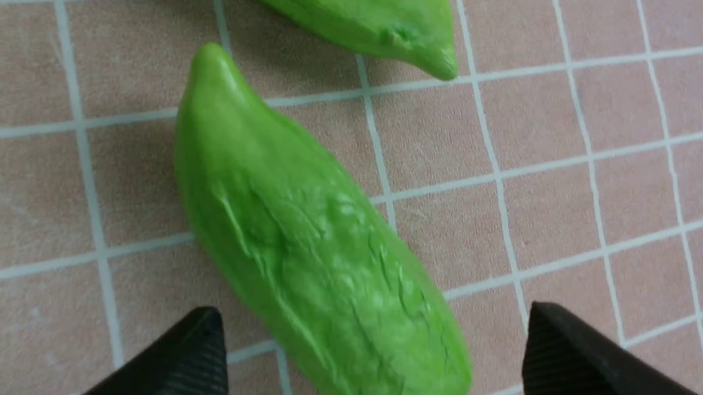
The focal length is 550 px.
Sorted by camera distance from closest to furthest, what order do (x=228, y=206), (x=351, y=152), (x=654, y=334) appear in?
(x=228, y=206), (x=351, y=152), (x=654, y=334)

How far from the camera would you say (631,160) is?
25.0 centimetres

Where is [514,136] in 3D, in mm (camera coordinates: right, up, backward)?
(68, 25, -231)

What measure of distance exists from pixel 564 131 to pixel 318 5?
12.6cm

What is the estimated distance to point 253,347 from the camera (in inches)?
7.26

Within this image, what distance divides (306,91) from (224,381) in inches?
4.54

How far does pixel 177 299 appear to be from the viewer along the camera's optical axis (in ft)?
0.582

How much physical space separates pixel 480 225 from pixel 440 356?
0.241ft

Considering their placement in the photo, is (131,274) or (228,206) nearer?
(228,206)

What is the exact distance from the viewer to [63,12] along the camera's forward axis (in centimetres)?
17.7

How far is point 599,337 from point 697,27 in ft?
0.795

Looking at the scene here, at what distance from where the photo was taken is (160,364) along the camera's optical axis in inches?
3.57

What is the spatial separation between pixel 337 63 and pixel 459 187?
0.221 feet

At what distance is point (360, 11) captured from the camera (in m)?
0.170

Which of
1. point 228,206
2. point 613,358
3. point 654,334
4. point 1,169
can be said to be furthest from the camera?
point 654,334

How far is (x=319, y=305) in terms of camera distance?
149mm

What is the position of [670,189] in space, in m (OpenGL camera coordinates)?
(0.147, 0.004, -0.256)

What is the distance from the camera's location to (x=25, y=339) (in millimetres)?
161

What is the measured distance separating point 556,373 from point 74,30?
0.170m

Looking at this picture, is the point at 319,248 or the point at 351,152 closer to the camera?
the point at 319,248

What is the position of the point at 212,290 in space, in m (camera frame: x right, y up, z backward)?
(-0.045, -0.030, -0.181)

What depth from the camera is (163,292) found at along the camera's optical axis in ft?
0.578

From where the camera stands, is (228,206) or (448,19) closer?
(228,206)
